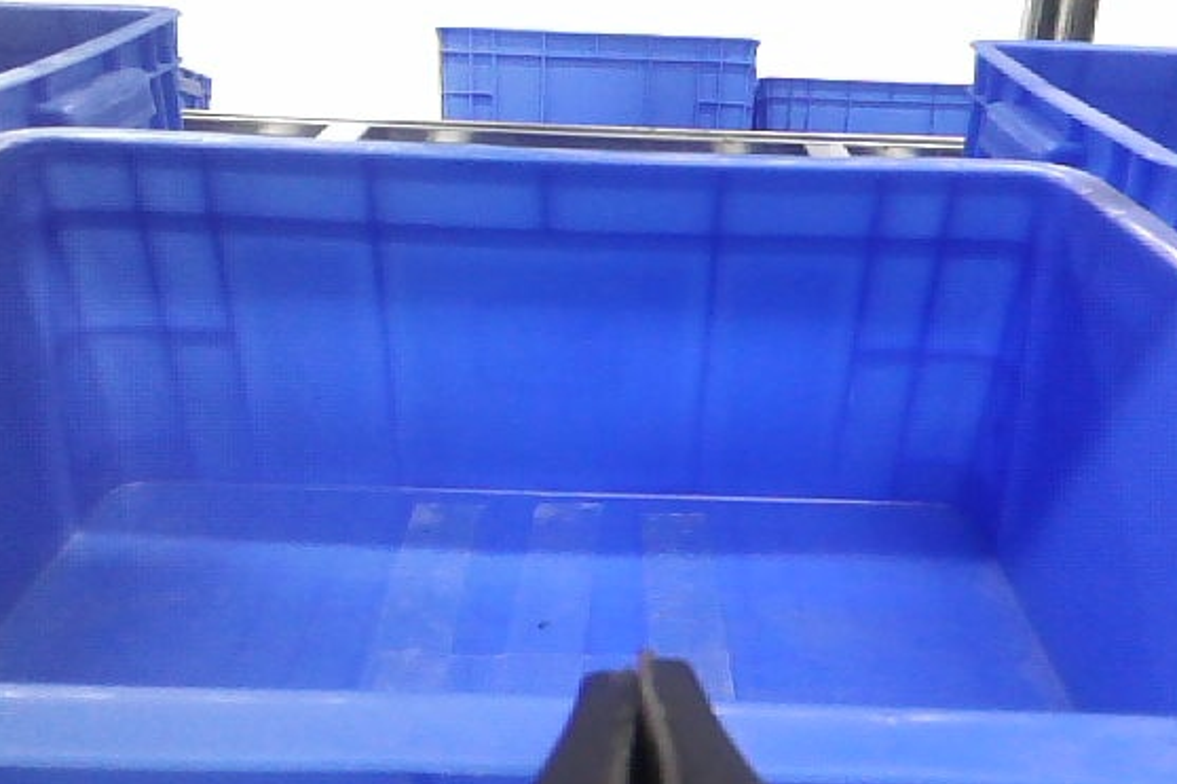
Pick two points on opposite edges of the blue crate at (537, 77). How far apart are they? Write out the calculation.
True span ≈ 34.0 cm
Edges: (443, 73), (755, 85)
Span in pixels = √((755 - 443)² + (85 - 73)²) = 312 px
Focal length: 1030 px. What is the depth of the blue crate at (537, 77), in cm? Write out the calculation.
Depth = focal length · true span / span in pixels = 1030 · 34.0 / 312 = 112.2 cm
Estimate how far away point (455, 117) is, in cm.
115.5
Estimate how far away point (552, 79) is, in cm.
113.1
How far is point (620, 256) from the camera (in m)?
0.406
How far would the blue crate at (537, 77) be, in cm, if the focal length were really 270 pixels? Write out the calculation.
Depth = focal length · true span / span in pixels = 270 · 34.0 / 312 = 29.4 cm
